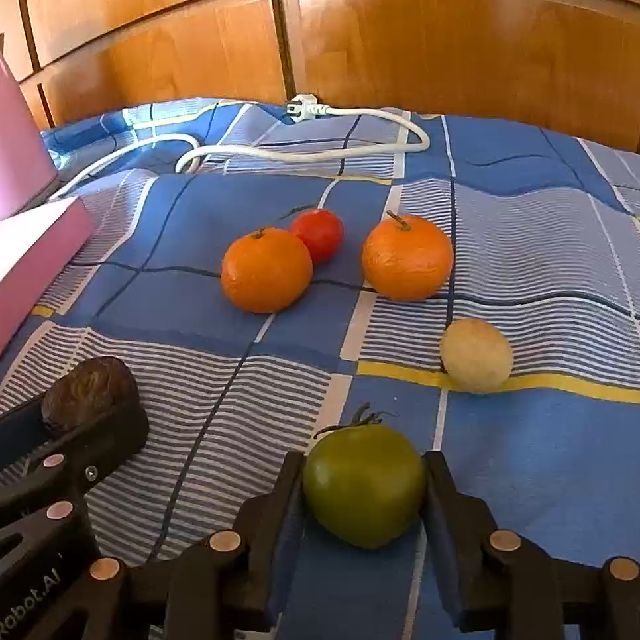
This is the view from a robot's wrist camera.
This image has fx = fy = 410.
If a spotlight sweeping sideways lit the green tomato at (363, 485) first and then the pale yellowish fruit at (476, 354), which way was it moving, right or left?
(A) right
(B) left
A
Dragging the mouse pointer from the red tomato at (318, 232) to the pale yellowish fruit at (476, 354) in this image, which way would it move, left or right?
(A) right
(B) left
A
